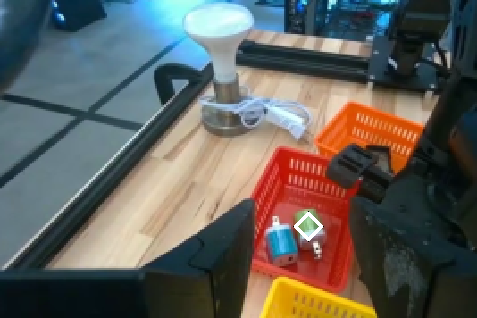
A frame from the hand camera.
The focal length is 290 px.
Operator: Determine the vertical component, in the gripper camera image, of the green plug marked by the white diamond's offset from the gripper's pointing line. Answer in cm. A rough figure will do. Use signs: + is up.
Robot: -12
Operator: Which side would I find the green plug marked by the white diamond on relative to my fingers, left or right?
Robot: right
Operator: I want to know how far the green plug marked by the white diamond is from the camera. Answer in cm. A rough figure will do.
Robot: 31
